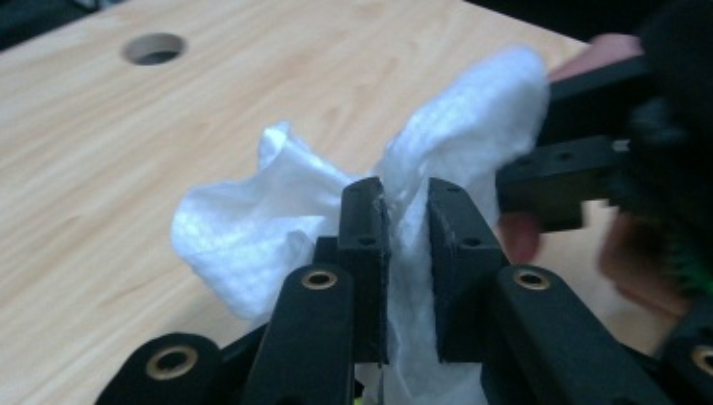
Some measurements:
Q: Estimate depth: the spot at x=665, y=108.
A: 94mm
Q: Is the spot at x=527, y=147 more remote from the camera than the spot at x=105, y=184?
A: no
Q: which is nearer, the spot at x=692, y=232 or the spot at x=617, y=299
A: the spot at x=692, y=232
